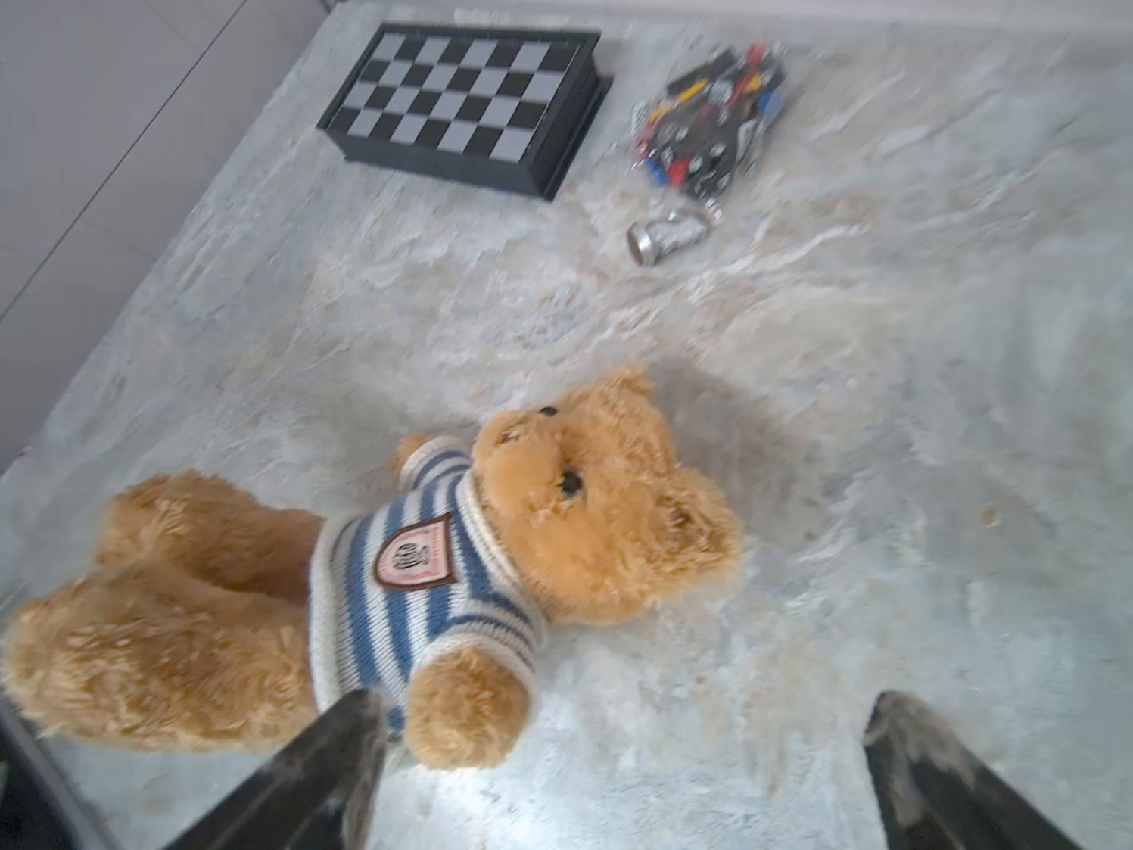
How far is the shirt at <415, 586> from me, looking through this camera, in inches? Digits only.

9.0

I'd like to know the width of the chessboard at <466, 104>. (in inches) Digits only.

5.2

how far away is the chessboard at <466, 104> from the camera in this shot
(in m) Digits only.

0.424

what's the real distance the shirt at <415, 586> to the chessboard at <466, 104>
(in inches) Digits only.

14.8

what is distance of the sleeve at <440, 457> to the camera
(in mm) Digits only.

321

